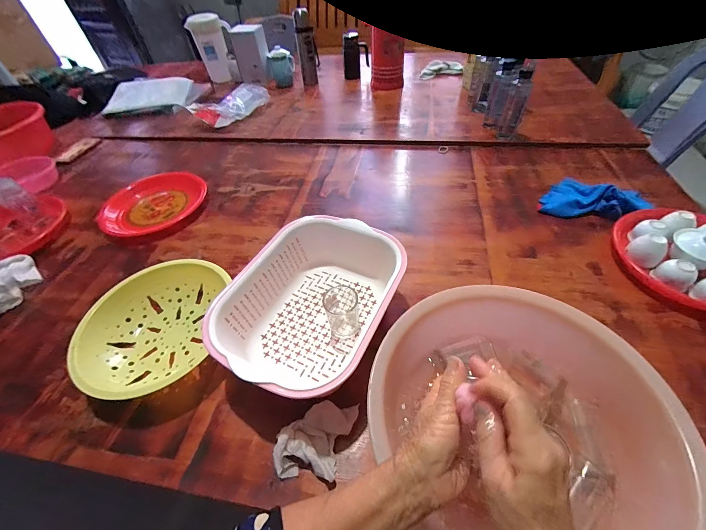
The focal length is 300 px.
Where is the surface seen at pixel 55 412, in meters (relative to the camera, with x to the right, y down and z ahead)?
(-0.466, 0.231, 0.471)

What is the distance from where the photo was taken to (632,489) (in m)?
0.324

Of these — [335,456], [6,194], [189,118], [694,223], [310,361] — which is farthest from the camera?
[189,118]

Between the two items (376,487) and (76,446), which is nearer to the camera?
(376,487)

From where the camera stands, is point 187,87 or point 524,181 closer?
point 524,181

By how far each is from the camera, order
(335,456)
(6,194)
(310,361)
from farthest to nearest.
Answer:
1. (6,194)
2. (310,361)
3. (335,456)

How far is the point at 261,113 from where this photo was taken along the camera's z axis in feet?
3.738

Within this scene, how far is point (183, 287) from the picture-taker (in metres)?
0.598

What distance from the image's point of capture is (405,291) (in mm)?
573

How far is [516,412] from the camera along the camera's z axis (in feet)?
0.751

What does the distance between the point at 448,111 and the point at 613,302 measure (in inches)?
31.84

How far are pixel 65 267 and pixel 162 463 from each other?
57.4 centimetres

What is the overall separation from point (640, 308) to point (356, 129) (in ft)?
2.841

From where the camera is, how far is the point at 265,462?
41.1cm

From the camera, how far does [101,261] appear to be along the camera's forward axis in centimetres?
69.0

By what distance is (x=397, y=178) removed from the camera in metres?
0.810

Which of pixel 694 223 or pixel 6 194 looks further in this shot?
pixel 6 194

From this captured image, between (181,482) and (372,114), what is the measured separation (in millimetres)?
1332

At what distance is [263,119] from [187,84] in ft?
1.599

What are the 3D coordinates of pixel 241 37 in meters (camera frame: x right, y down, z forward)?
(-0.459, -0.942, 1.238)

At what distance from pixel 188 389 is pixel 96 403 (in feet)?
0.467

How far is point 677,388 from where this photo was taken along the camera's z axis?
42.6cm

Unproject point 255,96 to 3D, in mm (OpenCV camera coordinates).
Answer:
(-367, -637, 1133)
